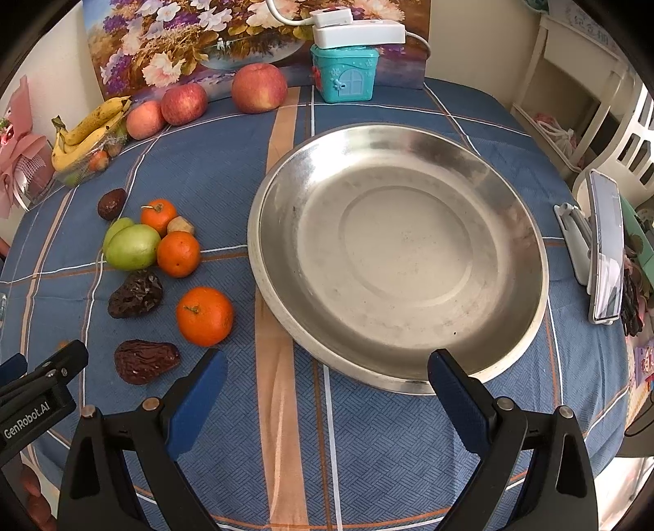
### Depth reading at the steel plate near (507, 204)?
about 17.3 centimetres

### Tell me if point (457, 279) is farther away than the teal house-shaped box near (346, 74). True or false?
false

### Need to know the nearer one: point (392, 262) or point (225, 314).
point (225, 314)

